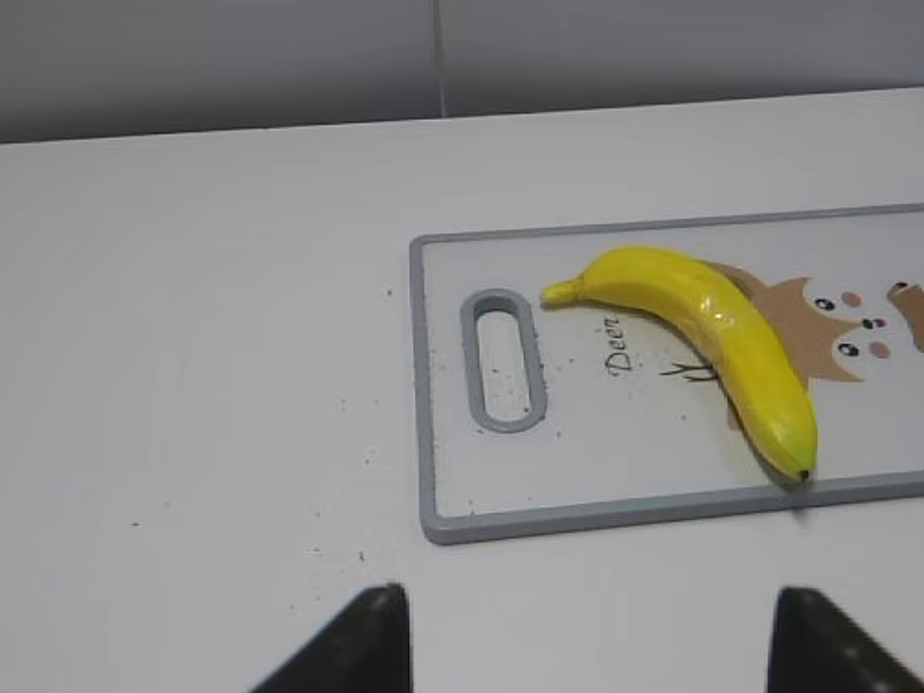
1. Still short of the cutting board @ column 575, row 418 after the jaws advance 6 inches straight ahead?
Yes.
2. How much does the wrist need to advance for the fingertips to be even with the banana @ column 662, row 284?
Roughly 14.7 inches.
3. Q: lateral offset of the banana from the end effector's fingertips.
Roughly 1.8 inches to the right for the banana.
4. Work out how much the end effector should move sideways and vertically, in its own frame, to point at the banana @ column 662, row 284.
Shift 1.8 inches to the right and 1.5 inches down.
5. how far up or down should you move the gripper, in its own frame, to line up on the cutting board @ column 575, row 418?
Shift 3.7 inches down.
